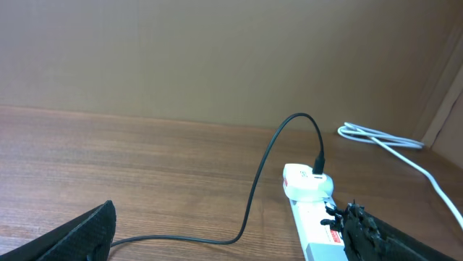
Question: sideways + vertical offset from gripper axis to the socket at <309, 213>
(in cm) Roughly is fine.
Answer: right 11, down 17

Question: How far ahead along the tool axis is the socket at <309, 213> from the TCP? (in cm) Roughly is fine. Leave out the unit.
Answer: 18

